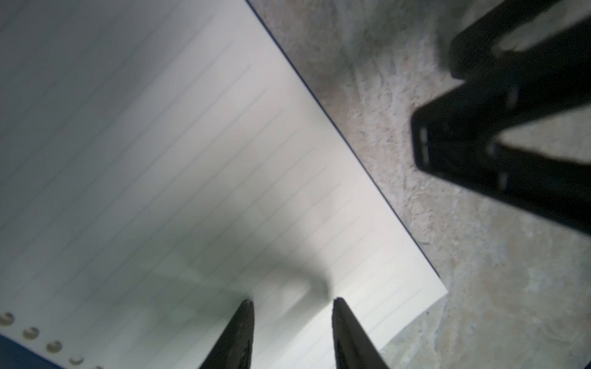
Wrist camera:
farther from camera (the point at (405, 291) vs the point at (76, 97)): point at (405, 291)
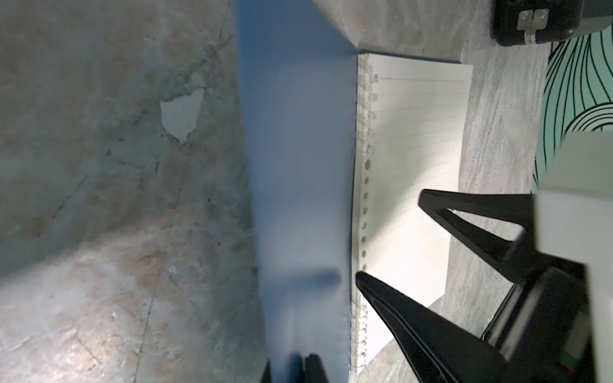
farther from camera (the point at (574, 323) vs the point at (101, 77)): point at (574, 323)
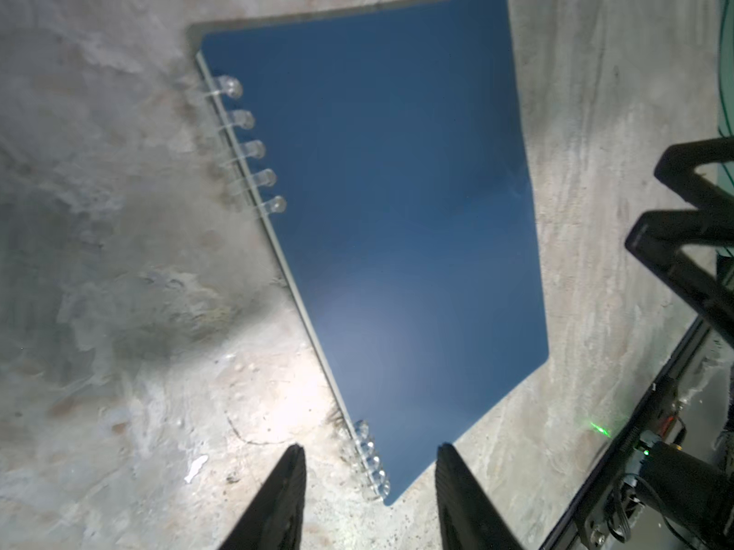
farther from camera (the point at (188, 453) vs the point at (560, 317)): point at (560, 317)
